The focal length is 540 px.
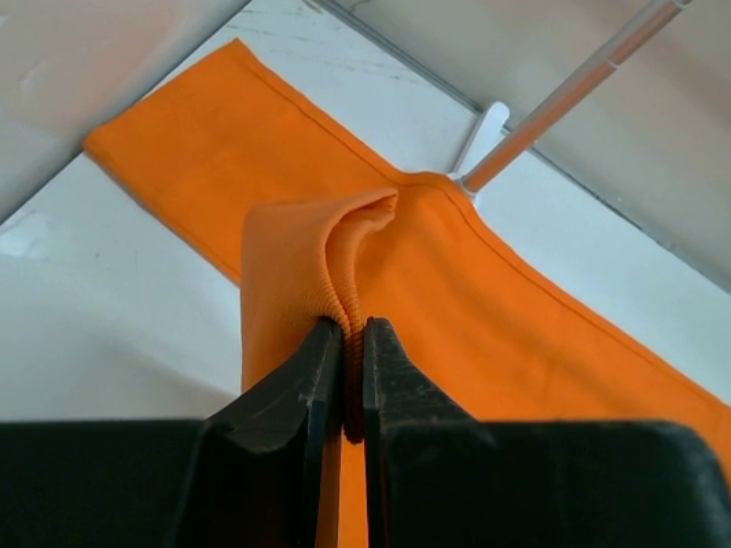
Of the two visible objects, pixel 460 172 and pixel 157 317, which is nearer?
pixel 157 317

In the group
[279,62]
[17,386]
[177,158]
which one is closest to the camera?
[17,386]

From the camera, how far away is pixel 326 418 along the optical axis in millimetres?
86

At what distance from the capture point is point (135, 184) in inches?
19.87

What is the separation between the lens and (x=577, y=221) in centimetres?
72.5

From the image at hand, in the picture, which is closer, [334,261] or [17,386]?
[334,261]

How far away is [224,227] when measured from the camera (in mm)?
518

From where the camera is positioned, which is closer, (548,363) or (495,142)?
(548,363)

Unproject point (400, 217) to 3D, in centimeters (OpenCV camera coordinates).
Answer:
(3.8, -6.1, 58.6)

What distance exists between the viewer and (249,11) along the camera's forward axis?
2.144 feet

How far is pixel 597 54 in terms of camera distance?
1.440 ft

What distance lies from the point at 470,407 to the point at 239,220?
0.963ft

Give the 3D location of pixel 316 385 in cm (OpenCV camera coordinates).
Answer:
(-0.8, 1.9, 9.4)

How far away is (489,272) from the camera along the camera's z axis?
23.97 inches

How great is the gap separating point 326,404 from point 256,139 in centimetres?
52.8

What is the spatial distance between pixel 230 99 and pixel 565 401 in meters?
0.494

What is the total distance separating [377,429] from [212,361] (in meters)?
0.418

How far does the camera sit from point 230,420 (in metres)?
0.078

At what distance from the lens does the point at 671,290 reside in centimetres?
74.1

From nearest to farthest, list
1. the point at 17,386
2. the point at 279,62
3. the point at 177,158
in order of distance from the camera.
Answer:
1. the point at 17,386
2. the point at 177,158
3. the point at 279,62

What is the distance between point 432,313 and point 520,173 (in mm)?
278

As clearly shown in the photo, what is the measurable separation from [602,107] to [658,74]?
77mm

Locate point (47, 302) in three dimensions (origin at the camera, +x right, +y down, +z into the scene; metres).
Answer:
(-0.256, 0.023, 0.436)
